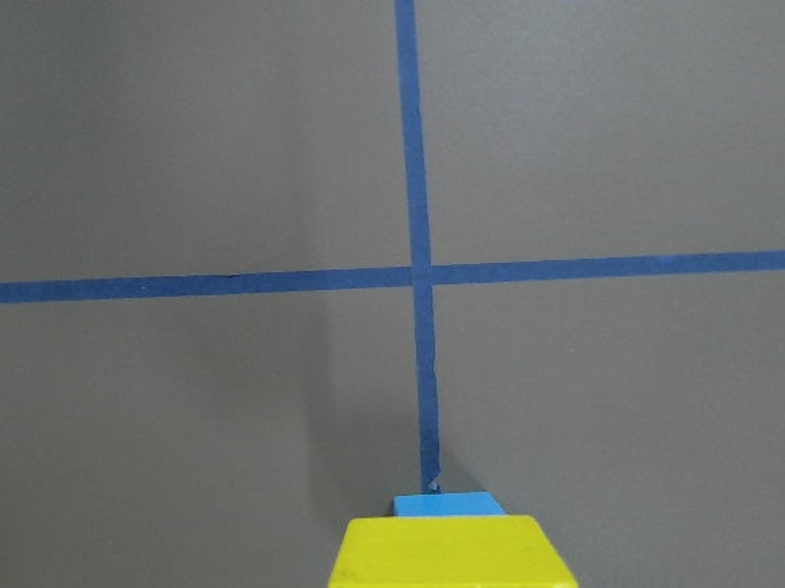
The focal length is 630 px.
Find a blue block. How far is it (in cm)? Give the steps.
Location: (449, 504)
Edges: (395, 506), (498, 503)
Size in pixels = √((498 − 395)² + (506 − 503)²) = 103 px
Real size ≈ 4.9 cm
Depth = focal length × real size / size in pixels = 630 × 4.9 / 103 = 30.0 cm
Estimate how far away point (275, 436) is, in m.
0.31
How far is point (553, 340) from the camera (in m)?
0.32
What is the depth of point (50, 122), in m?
0.31
